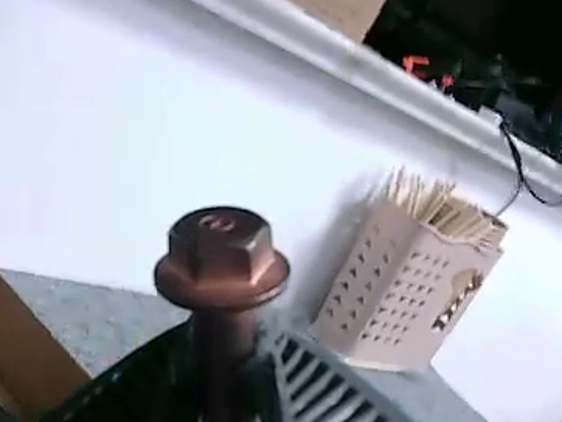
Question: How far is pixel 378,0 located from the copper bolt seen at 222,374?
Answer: About 55.1 cm apart.

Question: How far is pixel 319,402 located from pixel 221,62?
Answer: About 46.7 cm apart.

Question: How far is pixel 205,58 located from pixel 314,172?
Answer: About 17.1 cm apart.

